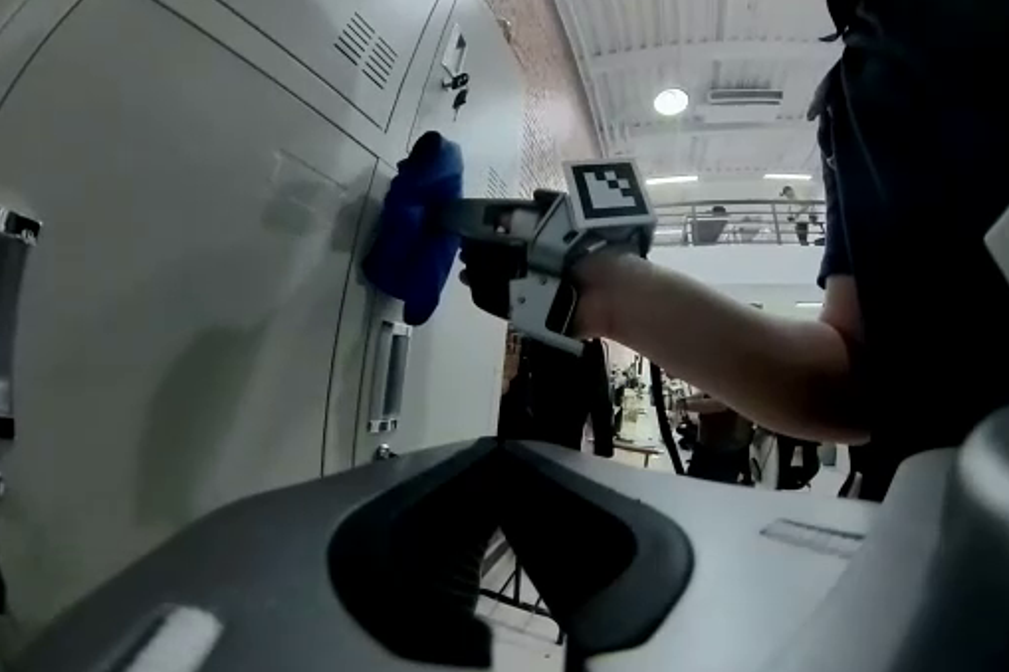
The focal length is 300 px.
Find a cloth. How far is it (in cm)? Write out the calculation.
Location: (413, 228)
Edge pixels: (395, 297), (451, 141)
Size in pixels = sqrt((451 - 395)^2 + (297 - 141)^2) = 166 px
True size: about 14.4 cm
Depth = focal length * true size / size in pixels = 300 * 14.4 / 166 = 26.0 cm
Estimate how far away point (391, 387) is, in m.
0.273
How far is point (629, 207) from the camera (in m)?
0.210
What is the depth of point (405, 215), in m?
0.238
